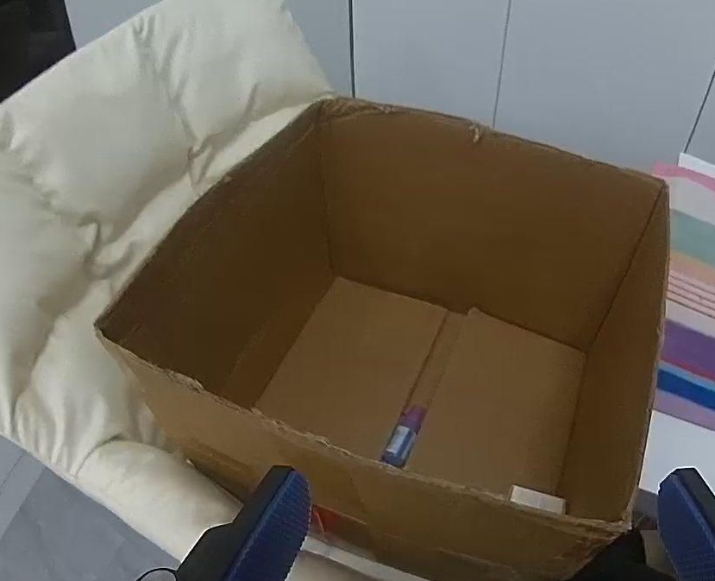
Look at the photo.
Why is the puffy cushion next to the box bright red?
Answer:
The puffy cushion is actually cream-colored, not red.
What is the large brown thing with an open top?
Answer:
It is an open cardboard box.
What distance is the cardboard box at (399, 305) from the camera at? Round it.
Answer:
around 54 cm
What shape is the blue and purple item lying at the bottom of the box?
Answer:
Long, narrow and tube-like
